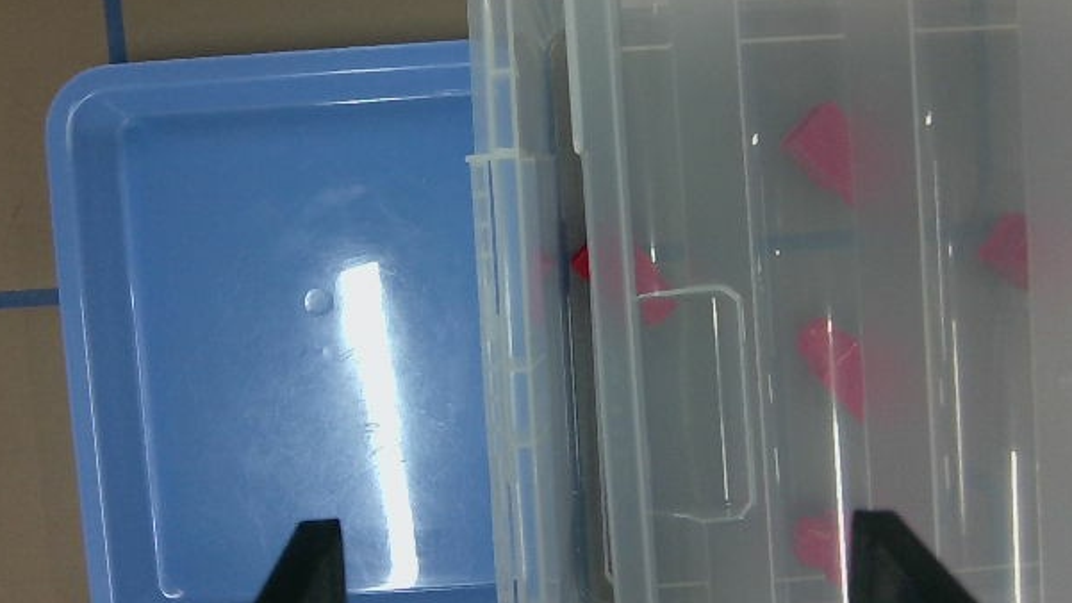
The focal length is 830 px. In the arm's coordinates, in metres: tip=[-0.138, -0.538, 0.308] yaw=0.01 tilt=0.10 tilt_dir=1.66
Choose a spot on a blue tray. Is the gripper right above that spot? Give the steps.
Blue tray: pixel (266, 268)
Spot straight below the gripper: (559, 330)
Gap right in the image ≈ -0.166 m
Gap up in the image ≈ 0.039 m
Image right, in the arm's axes = (cos(yaw), sin(yaw)) = (cos(0.01), sin(0.01)) = (1.000, 0.010)
Image up, in the arm's axes = (-sin(yaw), cos(yaw)) = (-0.010, 1.000)
Move = gap right × image right + gap up × image up = -0.166 × (1.000, 0.010) + 0.039 × (-0.010, 1.000) = (-0.166, 0.037) m
Goal = tip + move = (-0.138, -0.538) + (-0.166, 0.037) = (-0.304, -0.501) m
Distance to move = √((-0.166)² + 0.037²) = 0.170 m
Lined up (within 0.02 m)? 0.170 ≥ 0.02, so no
